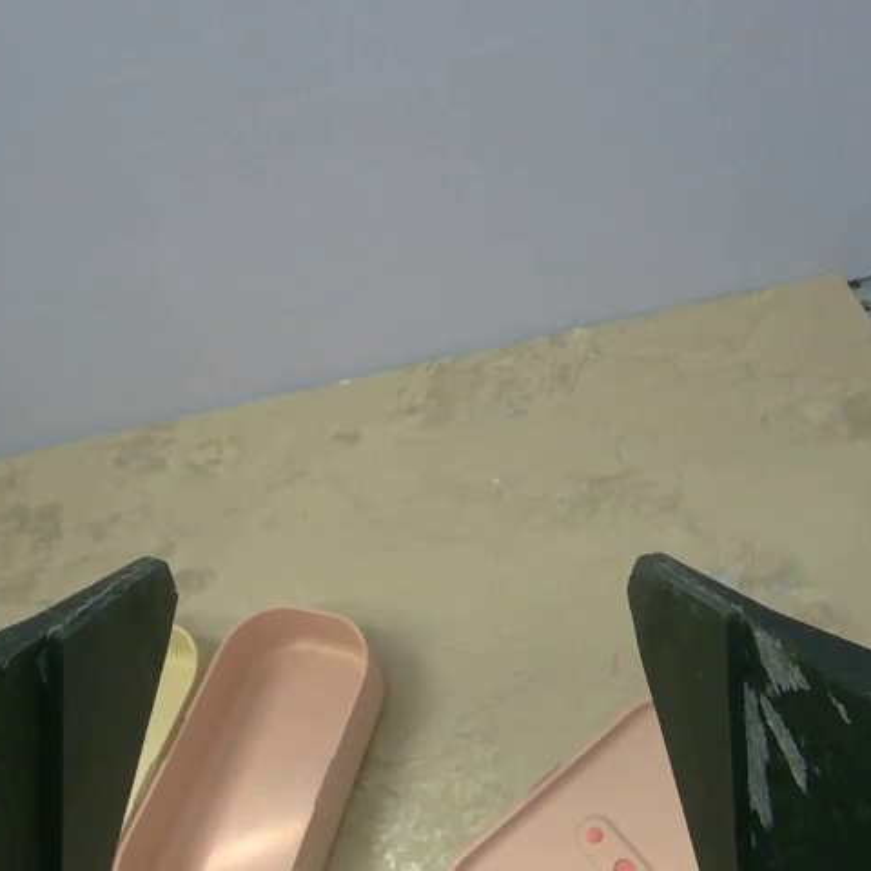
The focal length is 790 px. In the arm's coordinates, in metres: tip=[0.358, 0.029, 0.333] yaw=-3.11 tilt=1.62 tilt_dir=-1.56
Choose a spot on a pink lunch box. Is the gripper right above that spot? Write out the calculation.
Pink lunch box: pixel (264, 746)
Going straight down, the gripper lands: below the picture
Gap right in the picture ≈ -0.181 m
Gap up in the picture ≈ 0.133 m
Picture right, in the arm's axes = (cos(yaw), sin(yaw)) = (cos(-3.11), sin(-3.11)) = (-1.000, -0.032)
Picture up, in the arm's axes = (-sin(yaw), cos(yaw)) = (0.032, -1.000)
Move = gap right × picture right + gap up × picture up = -0.181 × (-1.000, -0.032) + 0.133 × (0.032, -1.000) = (0.185, -0.127) m
Goal = tip + move = (0.358, 0.029) + (0.185, -0.127) = (0.543, -0.098) m
Length of the move = √(0.185² + (-0.127)²) = 0.224 m
Lined up (within 0.02 m)? 0.224 ≥ 0.02, so no
